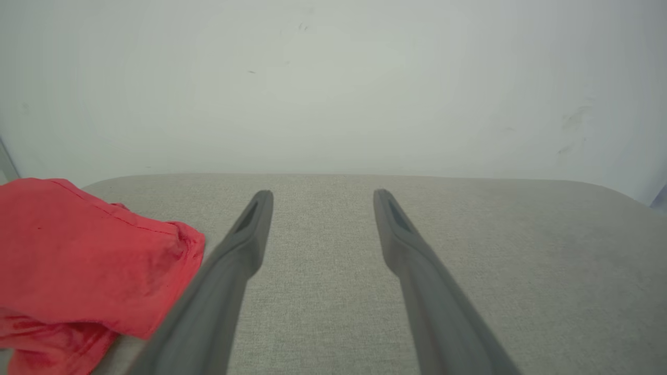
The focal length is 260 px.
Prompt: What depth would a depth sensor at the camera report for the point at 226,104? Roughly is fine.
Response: about 56 cm

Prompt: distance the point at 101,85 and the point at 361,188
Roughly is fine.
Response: about 58 cm

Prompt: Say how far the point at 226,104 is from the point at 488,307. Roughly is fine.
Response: about 58 cm

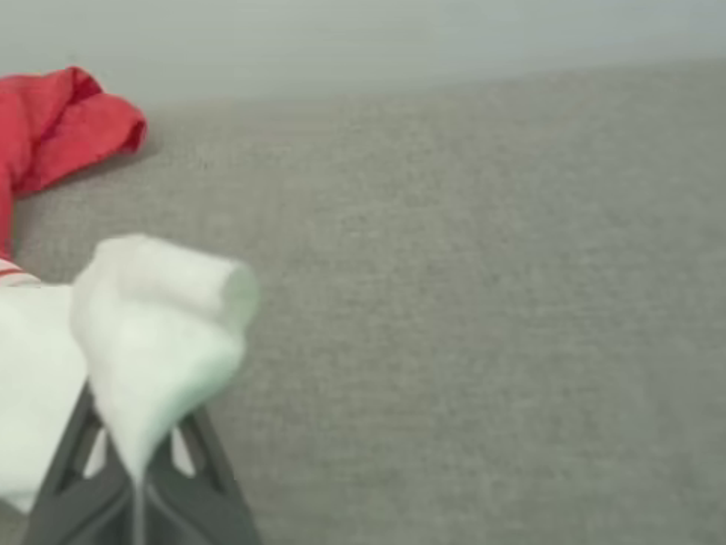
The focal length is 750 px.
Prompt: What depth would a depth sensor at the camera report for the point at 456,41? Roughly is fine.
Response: about 47 cm

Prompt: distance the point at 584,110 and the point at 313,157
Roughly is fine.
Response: about 10 cm

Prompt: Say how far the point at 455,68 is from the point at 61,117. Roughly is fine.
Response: about 27 cm

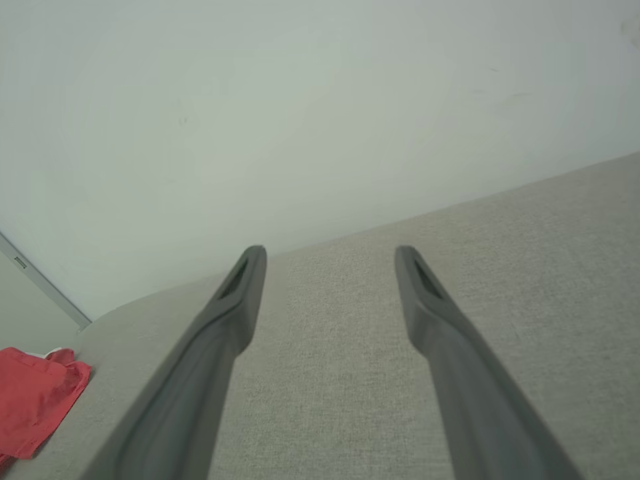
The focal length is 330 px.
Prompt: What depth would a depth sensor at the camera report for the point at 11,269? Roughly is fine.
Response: about 88 cm

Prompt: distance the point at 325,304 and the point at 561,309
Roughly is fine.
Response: about 21 cm

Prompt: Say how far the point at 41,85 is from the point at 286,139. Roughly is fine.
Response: about 51 cm

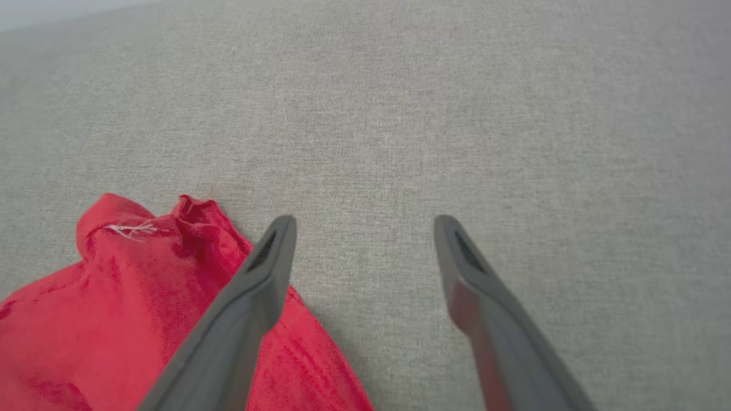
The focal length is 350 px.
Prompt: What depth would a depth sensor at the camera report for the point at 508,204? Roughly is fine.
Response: about 19 cm

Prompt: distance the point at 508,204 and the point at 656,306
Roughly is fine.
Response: about 8 cm

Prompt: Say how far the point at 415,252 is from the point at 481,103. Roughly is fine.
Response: about 11 cm

